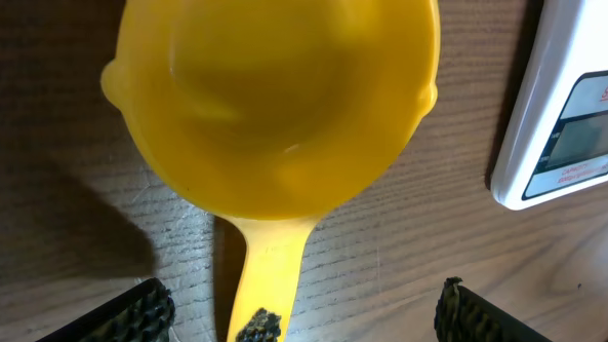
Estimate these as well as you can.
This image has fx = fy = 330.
By how much, and which way, is the scale at (567, 150) off to the side of the gripper in cm?
11.0 centimeters to the right to line up with the scale at (567, 150).

How far does the TCP still need to travel forward to reach the level of the scale at (567, 150) in cm?
Close to 6.2 centimeters.

What vertical jog, in the end effector's frame, puts the fingertips in line with the scale at (567, 150) in cm?
That's 2.4 centimeters up, gripper frame.

